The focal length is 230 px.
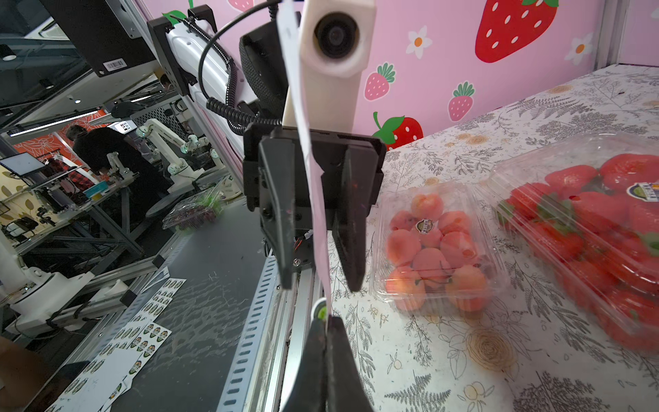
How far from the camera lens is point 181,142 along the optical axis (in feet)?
3.942

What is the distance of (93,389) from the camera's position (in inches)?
15.19

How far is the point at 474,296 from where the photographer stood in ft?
0.730

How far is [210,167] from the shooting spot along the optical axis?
4.403 ft

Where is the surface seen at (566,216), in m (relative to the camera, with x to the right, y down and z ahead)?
(0.243, 0.014, 0.233)

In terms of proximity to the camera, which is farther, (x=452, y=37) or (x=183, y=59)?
(x=452, y=37)

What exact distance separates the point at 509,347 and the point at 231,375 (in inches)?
13.06

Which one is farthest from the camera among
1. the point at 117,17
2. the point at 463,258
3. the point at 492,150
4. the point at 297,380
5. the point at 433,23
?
the point at 117,17

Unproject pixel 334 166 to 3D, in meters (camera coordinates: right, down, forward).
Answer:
(0.006, -0.023, 0.157)

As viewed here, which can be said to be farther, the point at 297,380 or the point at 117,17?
the point at 117,17

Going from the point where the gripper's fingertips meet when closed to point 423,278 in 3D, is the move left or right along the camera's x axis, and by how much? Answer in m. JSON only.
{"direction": "right", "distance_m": 0.108}

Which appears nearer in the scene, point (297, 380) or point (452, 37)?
point (297, 380)

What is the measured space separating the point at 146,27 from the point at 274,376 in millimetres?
788

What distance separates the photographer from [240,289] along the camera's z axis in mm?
445

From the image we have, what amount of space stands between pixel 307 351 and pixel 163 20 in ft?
1.497

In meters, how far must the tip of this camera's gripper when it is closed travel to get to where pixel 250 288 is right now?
0.380

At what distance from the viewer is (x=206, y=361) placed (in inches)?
13.68

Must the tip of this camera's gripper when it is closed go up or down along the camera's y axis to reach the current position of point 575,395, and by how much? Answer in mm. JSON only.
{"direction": "down", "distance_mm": 94}

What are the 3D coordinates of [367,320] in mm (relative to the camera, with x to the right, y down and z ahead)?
(54, 144, 300)

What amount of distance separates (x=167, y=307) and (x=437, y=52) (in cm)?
85.2

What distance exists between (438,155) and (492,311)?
1.211ft

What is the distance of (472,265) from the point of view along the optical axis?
24.3cm

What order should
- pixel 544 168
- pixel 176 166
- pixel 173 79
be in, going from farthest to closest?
pixel 176 166 > pixel 173 79 > pixel 544 168

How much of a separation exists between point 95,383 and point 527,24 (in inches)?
44.78

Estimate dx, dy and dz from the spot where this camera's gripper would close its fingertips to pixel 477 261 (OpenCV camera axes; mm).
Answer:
(161, 9, 149)

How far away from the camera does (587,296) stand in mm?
195

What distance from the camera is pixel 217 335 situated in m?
0.377
